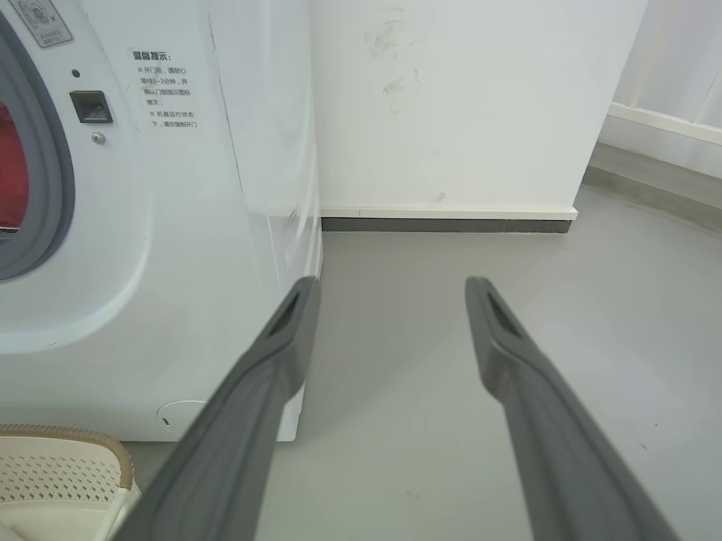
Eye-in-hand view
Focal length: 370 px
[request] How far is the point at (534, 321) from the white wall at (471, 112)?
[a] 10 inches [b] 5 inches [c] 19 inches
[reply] c
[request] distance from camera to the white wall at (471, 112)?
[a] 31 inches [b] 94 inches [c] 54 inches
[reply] a
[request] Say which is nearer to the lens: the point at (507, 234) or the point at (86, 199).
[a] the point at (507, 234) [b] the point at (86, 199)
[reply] b
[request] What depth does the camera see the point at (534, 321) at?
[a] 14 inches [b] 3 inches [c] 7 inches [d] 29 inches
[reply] d
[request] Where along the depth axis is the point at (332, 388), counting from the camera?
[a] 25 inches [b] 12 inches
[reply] a
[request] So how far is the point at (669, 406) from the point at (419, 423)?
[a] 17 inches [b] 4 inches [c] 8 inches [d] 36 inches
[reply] a
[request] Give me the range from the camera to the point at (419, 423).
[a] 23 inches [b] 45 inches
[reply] a
